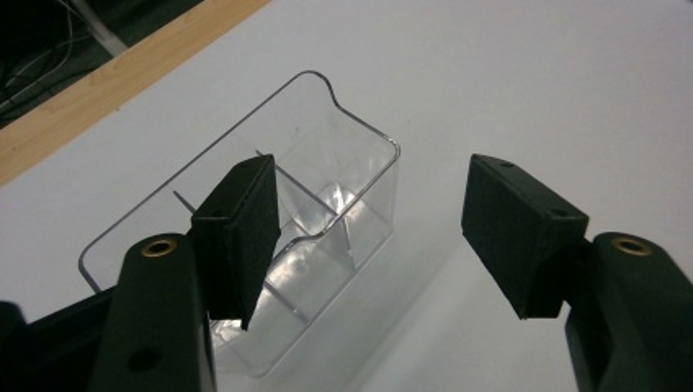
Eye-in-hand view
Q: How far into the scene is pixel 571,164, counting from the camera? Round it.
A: Its depth is about 25 centimetres.
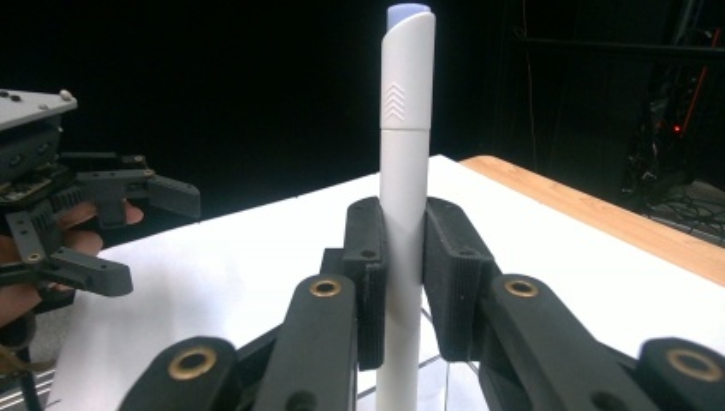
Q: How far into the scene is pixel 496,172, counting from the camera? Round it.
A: Its depth is about 59 centimetres.
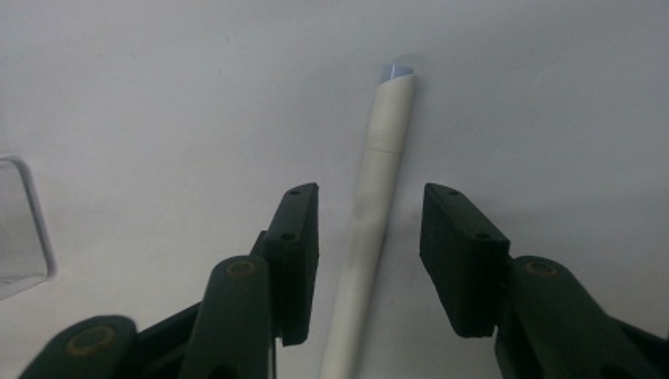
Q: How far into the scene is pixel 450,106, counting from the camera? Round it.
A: Its depth is about 12 centimetres.
